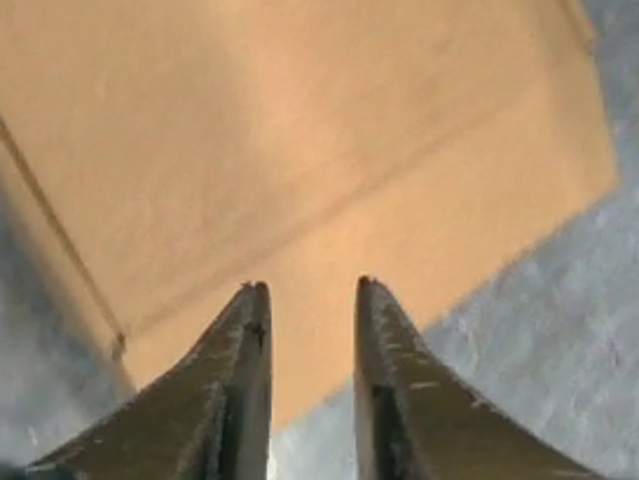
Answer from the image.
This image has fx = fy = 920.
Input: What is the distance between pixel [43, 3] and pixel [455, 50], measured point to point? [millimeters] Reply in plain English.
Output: The Euclidean distance from pixel [43, 3] to pixel [455, 50] measures 118 millimeters.
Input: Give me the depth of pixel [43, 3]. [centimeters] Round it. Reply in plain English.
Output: Relative to the camera, pixel [43, 3] sits at a depth of 22 centimeters.
